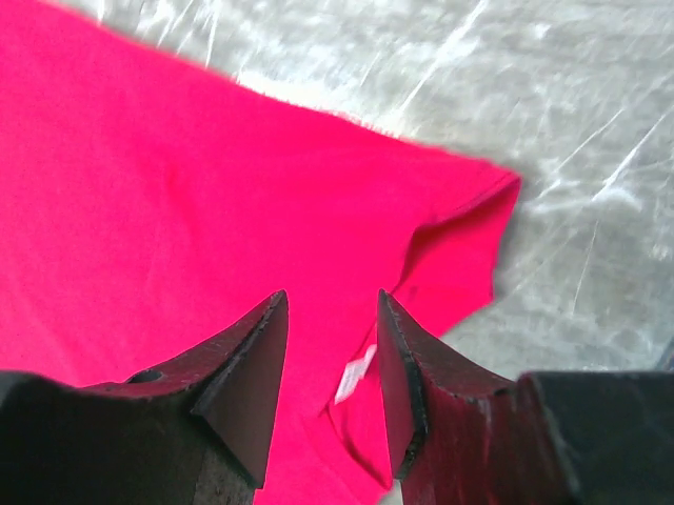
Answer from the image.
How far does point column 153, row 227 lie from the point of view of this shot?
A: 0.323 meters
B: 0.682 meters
A: 0.323 meters
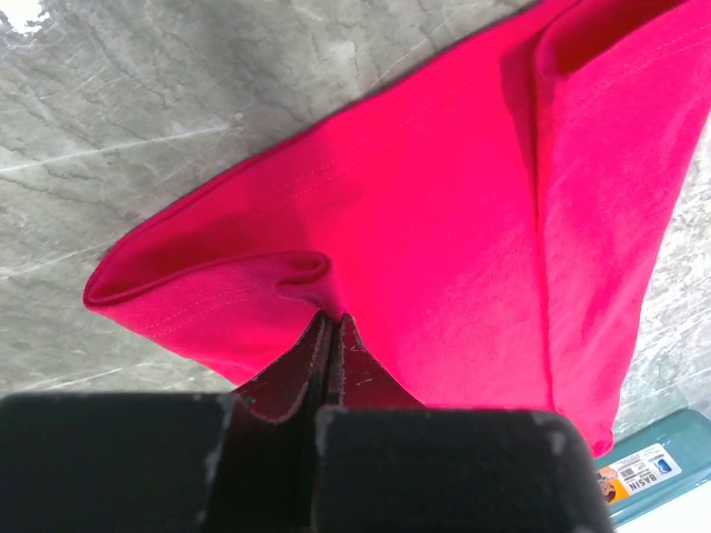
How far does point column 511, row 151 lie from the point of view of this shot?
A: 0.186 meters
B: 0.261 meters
A: 0.186 meters
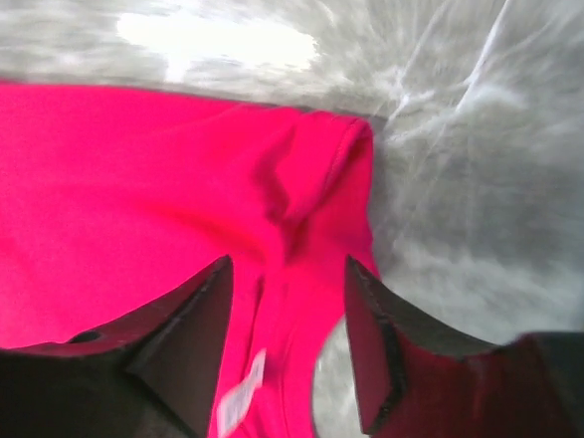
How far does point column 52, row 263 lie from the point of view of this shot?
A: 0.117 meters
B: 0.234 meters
B: 0.234 meters
